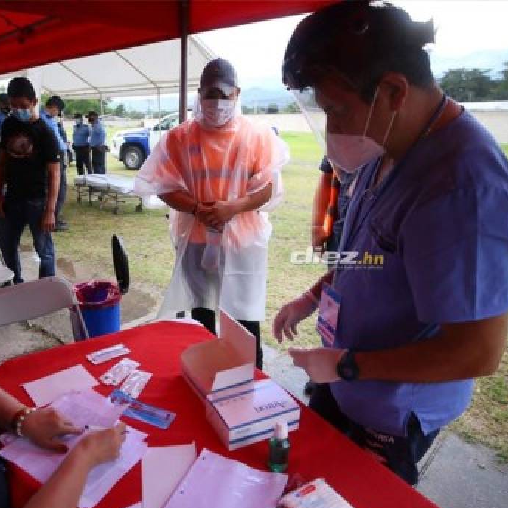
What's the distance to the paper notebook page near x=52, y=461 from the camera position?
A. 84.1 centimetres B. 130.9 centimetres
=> A
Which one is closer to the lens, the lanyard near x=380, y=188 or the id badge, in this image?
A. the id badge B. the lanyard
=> B
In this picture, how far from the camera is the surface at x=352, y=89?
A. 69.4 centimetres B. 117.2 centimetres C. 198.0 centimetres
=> A
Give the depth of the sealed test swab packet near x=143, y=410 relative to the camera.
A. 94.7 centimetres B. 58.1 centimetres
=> A
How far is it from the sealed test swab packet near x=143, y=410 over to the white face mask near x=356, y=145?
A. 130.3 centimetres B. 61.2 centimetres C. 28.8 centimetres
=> B
